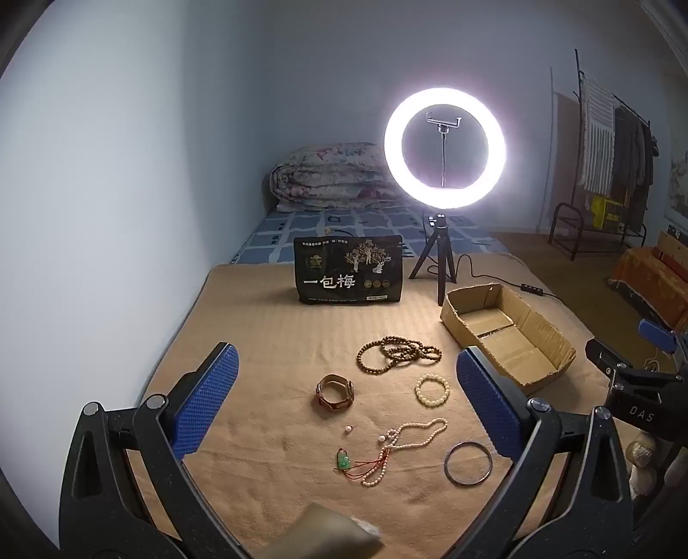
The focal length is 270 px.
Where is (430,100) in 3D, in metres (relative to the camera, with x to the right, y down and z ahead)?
(0.167, -0.332, 0.420)

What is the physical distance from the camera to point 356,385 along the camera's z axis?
39.7 centimetres

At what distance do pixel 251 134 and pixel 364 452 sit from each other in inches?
47.25

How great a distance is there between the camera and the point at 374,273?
1.893 ft

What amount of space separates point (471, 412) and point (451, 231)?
0.849 meters

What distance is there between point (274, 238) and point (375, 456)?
2.820 ft

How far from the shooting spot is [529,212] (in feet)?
6.091

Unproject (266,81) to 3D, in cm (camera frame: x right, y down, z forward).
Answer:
(-44.1, -107.0, 116.7)

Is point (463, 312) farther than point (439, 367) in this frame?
Yes

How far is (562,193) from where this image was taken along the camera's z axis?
174.4 centimetres

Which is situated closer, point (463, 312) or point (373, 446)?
point (373, 446)

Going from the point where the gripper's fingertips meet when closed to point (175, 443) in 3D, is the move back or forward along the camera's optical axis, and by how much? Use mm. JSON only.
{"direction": "back", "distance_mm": 74}

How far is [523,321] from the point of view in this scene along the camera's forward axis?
1.517 feet

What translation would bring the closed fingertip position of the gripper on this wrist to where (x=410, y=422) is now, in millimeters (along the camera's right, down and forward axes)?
(94, 183, 198)

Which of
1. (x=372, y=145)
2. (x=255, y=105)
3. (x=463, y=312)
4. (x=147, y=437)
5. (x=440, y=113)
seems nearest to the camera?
(x=147, y=437)

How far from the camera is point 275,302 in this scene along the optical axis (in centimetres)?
60.1

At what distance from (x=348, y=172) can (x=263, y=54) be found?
0.865 meters

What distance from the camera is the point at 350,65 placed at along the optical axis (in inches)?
51.60

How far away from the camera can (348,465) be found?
0.275m

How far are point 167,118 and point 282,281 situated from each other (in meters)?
0.514

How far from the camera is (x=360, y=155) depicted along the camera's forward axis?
1.190 meters

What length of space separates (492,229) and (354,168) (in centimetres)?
139.7

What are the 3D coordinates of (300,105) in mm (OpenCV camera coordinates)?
(-281, -1051, 1432)

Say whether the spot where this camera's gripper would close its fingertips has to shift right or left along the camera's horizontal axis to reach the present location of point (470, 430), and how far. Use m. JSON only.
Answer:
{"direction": "right", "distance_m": 0.181}

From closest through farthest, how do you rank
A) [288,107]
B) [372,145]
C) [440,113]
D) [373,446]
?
[373,446]
[440,113]
[372,145]
[288,107]

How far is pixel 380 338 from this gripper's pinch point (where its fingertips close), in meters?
0.382

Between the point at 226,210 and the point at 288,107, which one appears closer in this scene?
the point at 226,210
